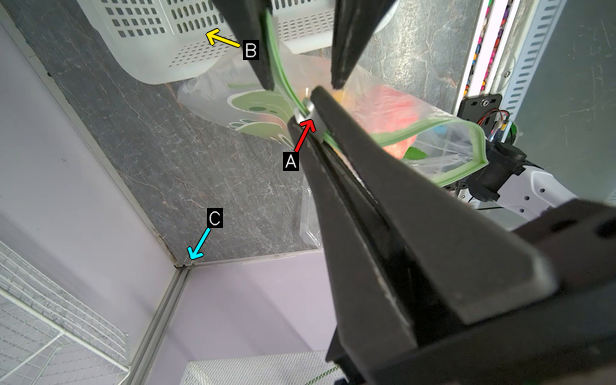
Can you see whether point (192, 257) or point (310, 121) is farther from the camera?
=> Point (192, 257)
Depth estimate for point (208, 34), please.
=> Around 0.332 m
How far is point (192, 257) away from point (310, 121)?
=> Around 0.663 m
